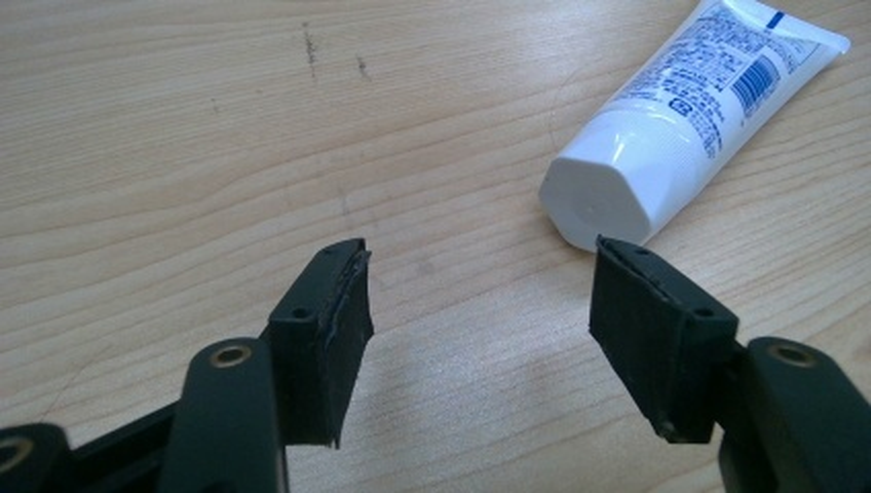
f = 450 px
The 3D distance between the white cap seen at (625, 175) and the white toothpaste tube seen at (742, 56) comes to 8 centimetres.
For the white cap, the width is 4 centimetres.
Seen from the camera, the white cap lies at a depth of 12 centimetres.
